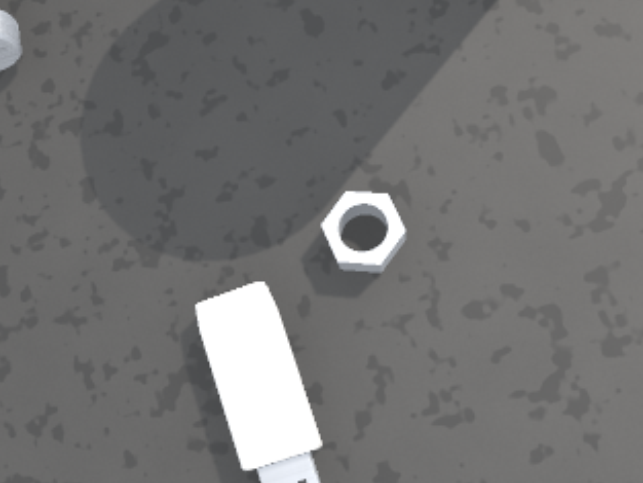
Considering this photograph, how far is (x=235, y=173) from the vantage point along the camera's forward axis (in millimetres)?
192

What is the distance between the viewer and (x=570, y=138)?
0.611 ft

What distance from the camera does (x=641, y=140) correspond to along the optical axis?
185 mm

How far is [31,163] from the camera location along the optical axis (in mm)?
199

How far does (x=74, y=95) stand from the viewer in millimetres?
202

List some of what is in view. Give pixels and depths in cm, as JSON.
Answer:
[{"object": "plug", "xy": [263, 397], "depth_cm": 16.9}, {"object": "nut", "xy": [358, 208], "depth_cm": 18.1}]

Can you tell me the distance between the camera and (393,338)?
0.18 metres
